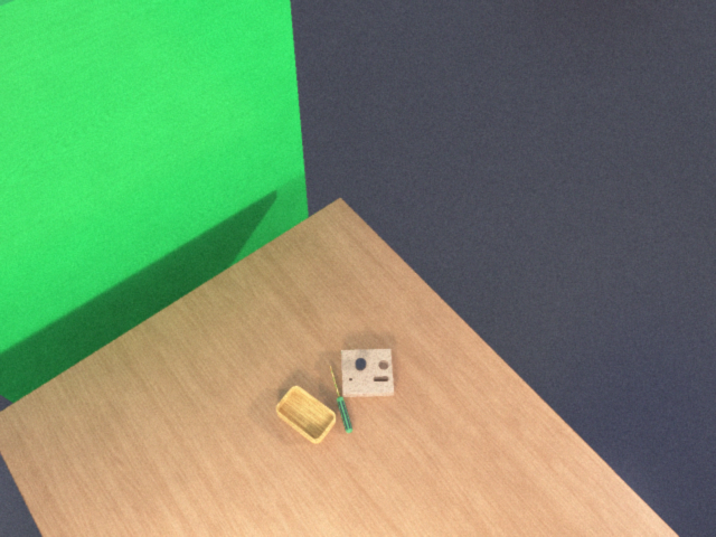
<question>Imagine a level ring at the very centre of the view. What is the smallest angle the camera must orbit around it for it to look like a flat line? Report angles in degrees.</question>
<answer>59 deg</answer>
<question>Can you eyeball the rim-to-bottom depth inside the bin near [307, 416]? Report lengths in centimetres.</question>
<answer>1.7 cm</answer>
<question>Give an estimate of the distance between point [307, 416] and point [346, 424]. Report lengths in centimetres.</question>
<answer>7.2 cm</answer>
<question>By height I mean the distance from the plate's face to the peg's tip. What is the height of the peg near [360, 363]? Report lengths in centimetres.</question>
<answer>1.2 cm</answer>
